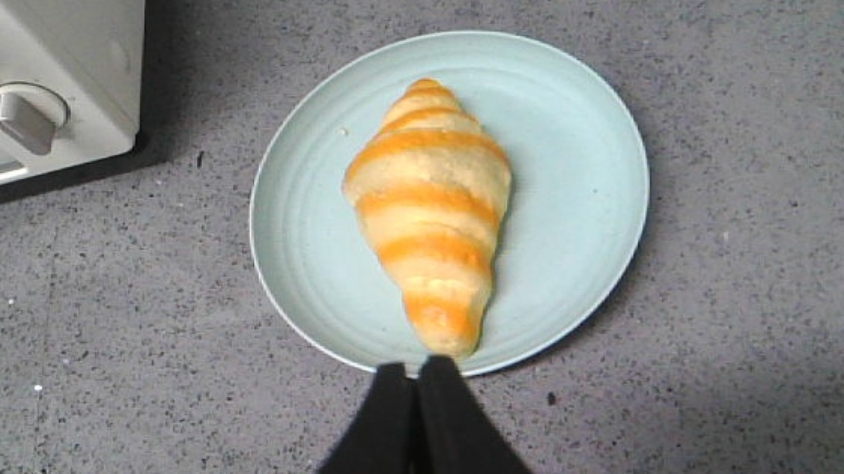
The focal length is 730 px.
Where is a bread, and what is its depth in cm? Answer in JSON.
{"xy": [426, 185], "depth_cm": 34.1}
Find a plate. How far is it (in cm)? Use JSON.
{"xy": [566, 133], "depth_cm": 38.9}
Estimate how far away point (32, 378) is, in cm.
38.9
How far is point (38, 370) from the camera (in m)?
0.391
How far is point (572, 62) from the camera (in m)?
0.385
